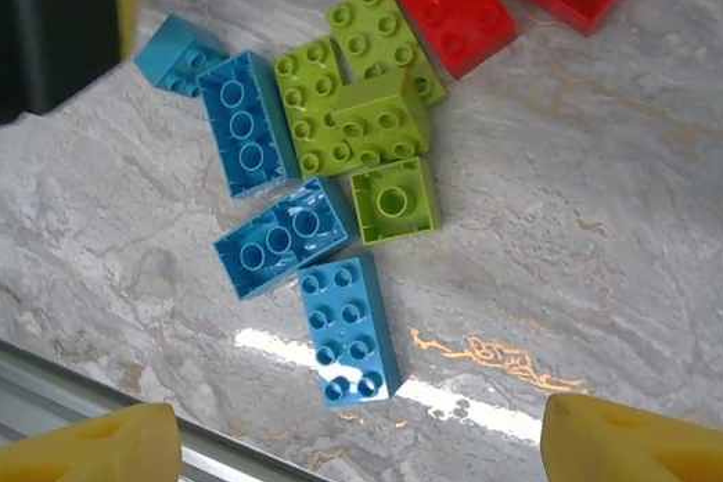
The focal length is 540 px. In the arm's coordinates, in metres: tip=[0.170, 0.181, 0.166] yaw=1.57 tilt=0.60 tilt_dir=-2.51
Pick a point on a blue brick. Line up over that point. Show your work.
Blue brick: pixel (356, 360)
Where the gripper would land: (491, 308)
Gap right in the picture: about -0.054 m
Gap up in the picture: about -0.021 m
Picture right, in the arm's axes = (cos(yaw), sin(yaw)) = (cos(1.57), sin(1.57)) = (0.001, 1.000)
Picture up, in the arm's axes = (-sin(yaw), cos(yaw)) = (-1.000, 0.001)
Move = gap right * picture right + gap up * picture up = -0.054 * (0.001, 1.000) + (-0.021) * (-1.000, 0.001) = (0.021, -0.054) m
Target = tip + move = (0.170, 0.181) + (0.021, -0.054) = (0.191, 0.127) m
Distance to move = sqrt(0.021^2 + (-0.054)^2) = 0.058 m
Lined up before moving (within 0.02 m)? 0.058 >= 0.02, so no
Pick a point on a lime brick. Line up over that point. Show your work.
Lime brick: pixel (371, 31)
Where the gripper would land: (491, 308)
Gap right in the picture: about -0.047 m
Gap up in the picture: about 0.125 m
Picture right, in the arm's axes = (cos(yaw), sin(yaw)) = (cos(1.57), sin(1.57)) = (0.001, 1.000)
Picture up, in the arm's axes = (-sin(yaw), cos(yaw)) = (-1.000, 0.001)
Move = gap right * picture right + gap up * picture up = -0.047 * (0.001, 1.000) + 0.125 * (-1.000, 0.001) = (-0.125, -0.047) m
Target = tip + move = (0.170, 0.181) + (-0.125, -0.047) = (0.045, 0.134) m
Distance to move = sqrt((-0.125)^2 + (-0.047)^2) = 0.134 m
Lined up before moving (within 0.02 m)? 0.134 >= 0.02, so no
